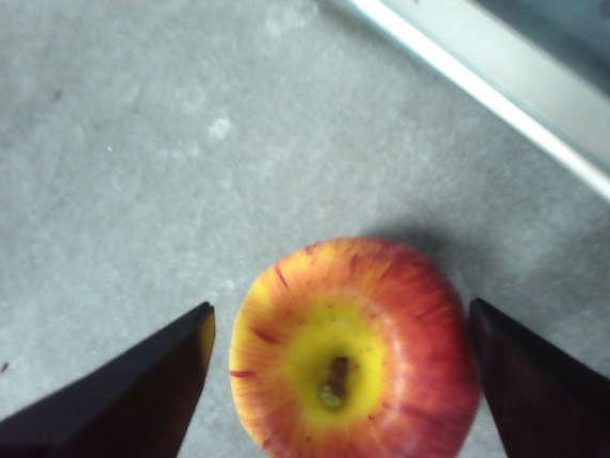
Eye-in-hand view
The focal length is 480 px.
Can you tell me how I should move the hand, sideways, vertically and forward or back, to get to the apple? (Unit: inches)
0.1 inches right, 0.4 inches down and 0.2 inches back.
